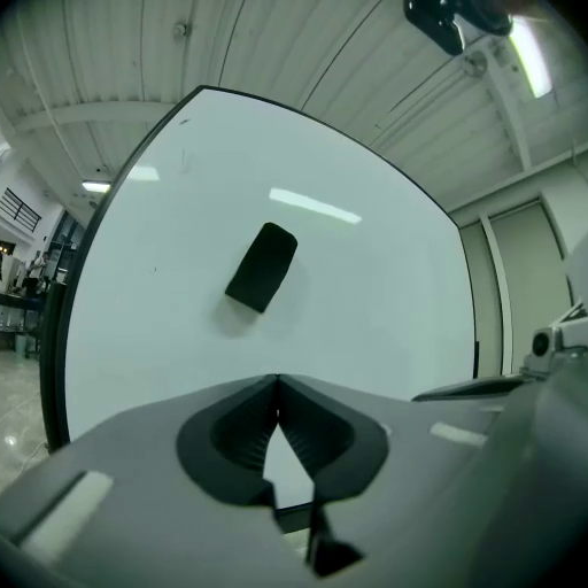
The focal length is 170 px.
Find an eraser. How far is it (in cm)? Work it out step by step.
Position in the image: (263, 268)
Edges: (243, 303), (285, 229)
Apparent size = sqrt((285 - 243)^2 + (303 - 229)^2) = 85 px
Real size ≈ 10.1 cm
Distance = focal length * real size / apparent size = 170 * 10.1 / 85 = 20.2 cm
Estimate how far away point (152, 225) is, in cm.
16.6
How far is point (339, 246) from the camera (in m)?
0.253
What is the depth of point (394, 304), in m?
0.283
